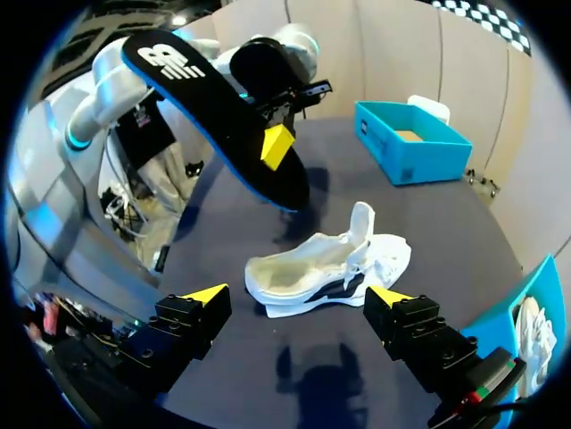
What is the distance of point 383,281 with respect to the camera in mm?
272

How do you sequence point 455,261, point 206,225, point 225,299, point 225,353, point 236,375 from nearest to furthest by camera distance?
point 225,299 → point 236,375 → point 225,353 → point 455,261 → point 206,225

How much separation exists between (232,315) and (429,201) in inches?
21.52

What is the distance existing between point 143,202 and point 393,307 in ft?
9.93

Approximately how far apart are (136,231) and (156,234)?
1.547ft

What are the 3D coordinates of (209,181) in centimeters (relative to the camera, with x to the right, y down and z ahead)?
(-31.9, -13.6, 61.2)

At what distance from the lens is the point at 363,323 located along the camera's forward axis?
0.27m

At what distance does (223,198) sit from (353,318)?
0.47 m

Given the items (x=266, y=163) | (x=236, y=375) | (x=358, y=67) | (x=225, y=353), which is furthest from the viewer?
(x=358, y=67)

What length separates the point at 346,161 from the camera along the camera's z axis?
22.65 inches

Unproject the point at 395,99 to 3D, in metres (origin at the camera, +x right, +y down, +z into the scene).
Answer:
(0.976, -1.202, 1.414)

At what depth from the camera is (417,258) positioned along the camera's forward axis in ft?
1.08

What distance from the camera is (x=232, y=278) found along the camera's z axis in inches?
14.18

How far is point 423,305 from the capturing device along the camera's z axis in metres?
0.06

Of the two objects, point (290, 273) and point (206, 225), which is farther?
point (206, 225)

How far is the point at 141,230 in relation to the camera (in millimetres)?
1646

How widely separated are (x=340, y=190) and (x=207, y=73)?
1.403 feet

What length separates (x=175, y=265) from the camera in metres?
0.39

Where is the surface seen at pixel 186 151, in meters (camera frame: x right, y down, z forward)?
(-1.385, -0.849, 1.935)

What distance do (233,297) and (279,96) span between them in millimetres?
347

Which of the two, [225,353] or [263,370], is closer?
[263,370]

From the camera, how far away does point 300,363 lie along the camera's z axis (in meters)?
0.24
